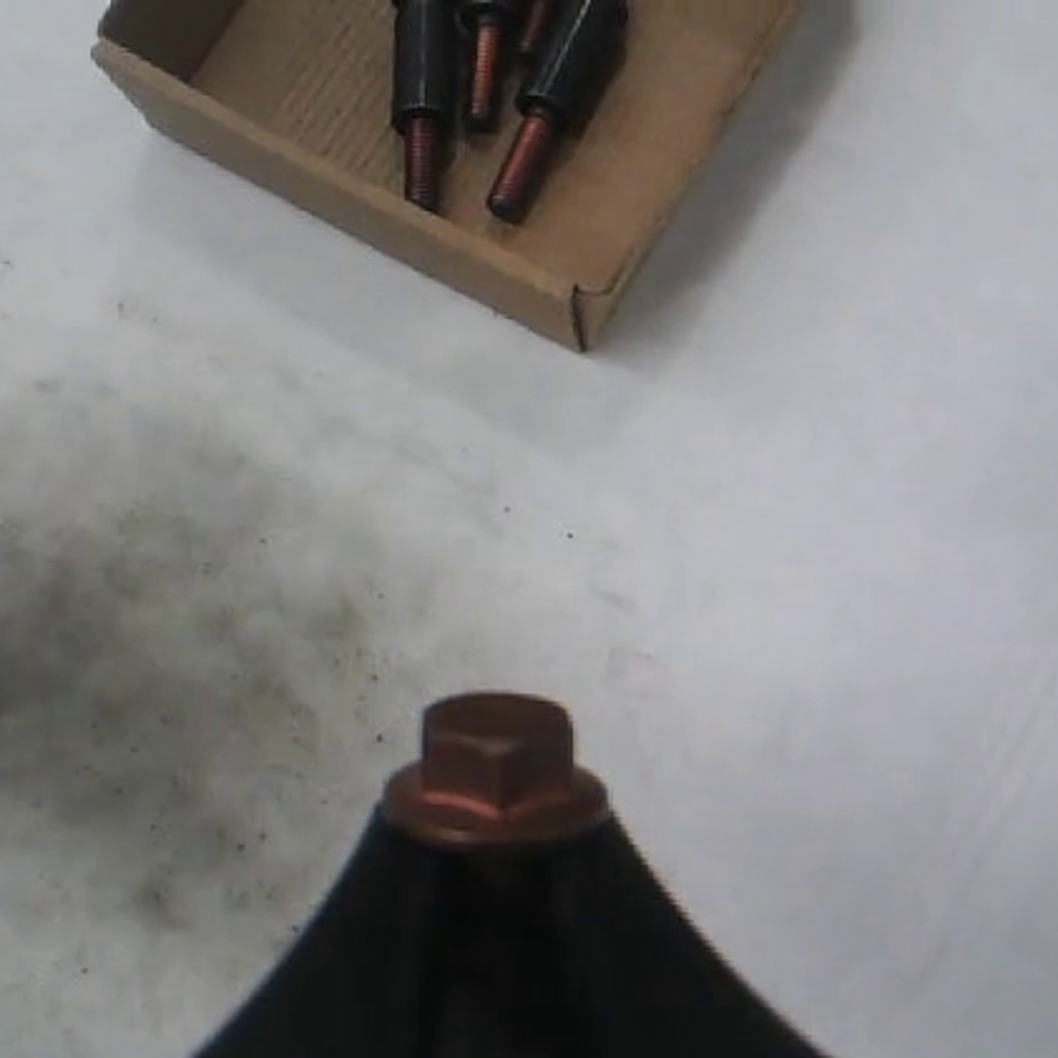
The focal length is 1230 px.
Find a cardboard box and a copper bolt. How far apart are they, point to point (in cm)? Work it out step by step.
Cardboard box: at (267, 86), depth ≈ 36.5 cm
Copper bolt: at (523, 174), depth ≈ 34.0 cm
Gap across the image ≈ 8.2 cm
Depth gap = 36.5 - 34.0 = 2.5 cm
Straight-line distance = √(gap across the image² + depth gap²) = √(8.2² + 2.5²) = 8.6 cm
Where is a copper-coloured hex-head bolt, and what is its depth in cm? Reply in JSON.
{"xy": [496, 780], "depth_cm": 10.2}
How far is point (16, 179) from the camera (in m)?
0.368
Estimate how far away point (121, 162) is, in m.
0.366
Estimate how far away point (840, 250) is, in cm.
33.6
